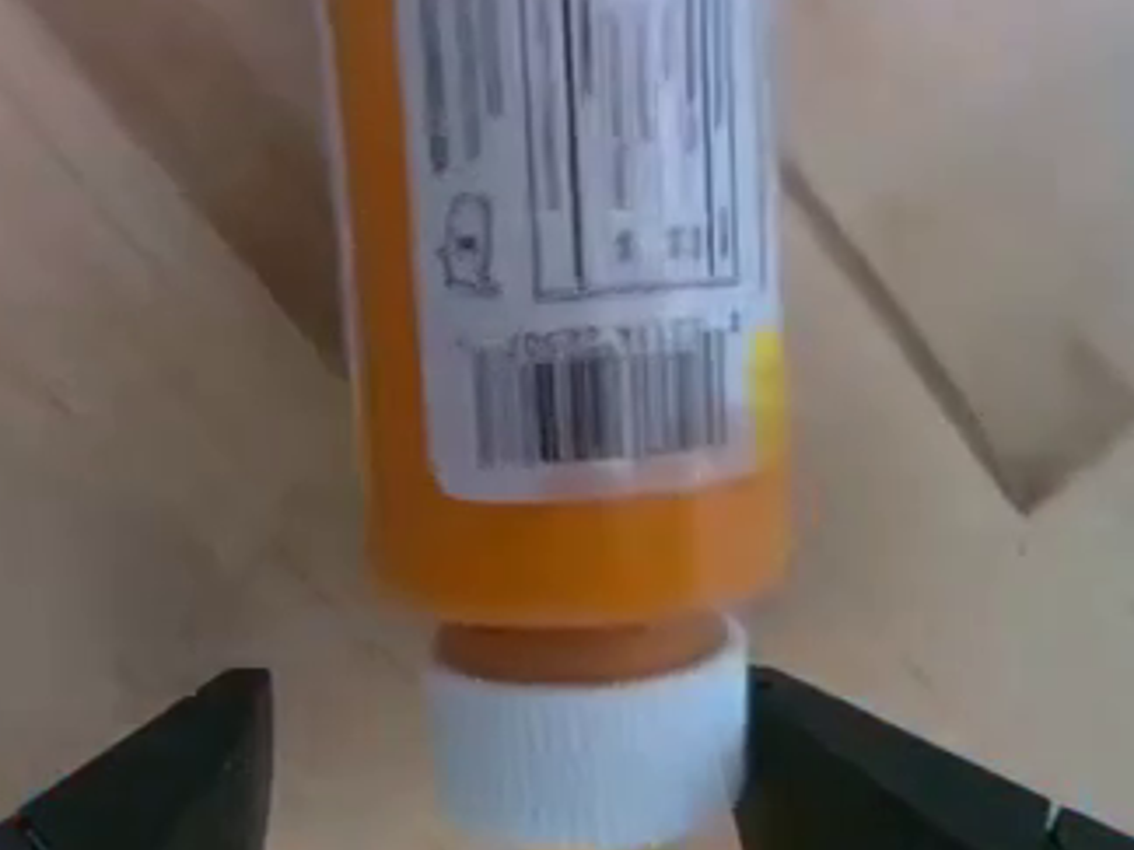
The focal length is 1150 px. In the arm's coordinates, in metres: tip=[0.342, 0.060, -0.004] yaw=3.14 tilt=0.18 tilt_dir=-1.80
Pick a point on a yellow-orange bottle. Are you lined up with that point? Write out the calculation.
Yellow-orange bottle: at (554, 162)
Going straight down, the gripper lands at: (523, 731)
Error right in the image: about -0.002 m
Error up in the image: about 0.048 m
Image right, in the arm's axes = (cos(yaw), sin(yaw)) = (cos(3.14), sin(3.14)) = (-1.000, 0.002)
Image up, in the arm's axes = (-sin(yaw), cos(yaw)) = (-0.002, -1.000)
Move = error right * image right + error up * image up = -0.002 * (-1.000, 0.002) + 0.048 * (-0.002, -1.000) = (0.002, -0.048) m
New position = tip + move = (0.342, 0.060) + (0.002, -0.048) = (0.344, 0.012) m
Length of the move = sqrt(0.002^2 + (-0.048)^2) = 0.048 m
Lined up (within 0.02 m)? 0.048 >= 0.02, so no
